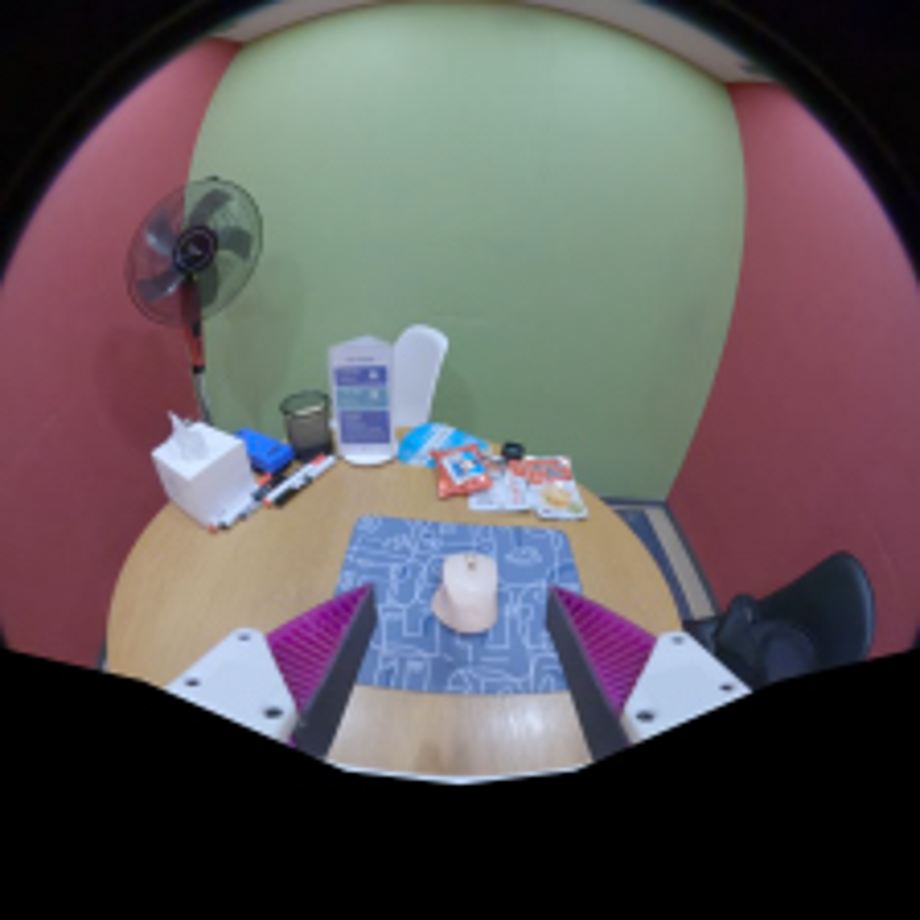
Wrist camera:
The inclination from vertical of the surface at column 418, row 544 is 89 degrees.
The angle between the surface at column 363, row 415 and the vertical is 5 degrees.
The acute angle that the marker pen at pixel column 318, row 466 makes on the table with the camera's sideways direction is 68 degrees.
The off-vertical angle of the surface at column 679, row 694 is 58 degrees.
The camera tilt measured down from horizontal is 34 degrees.
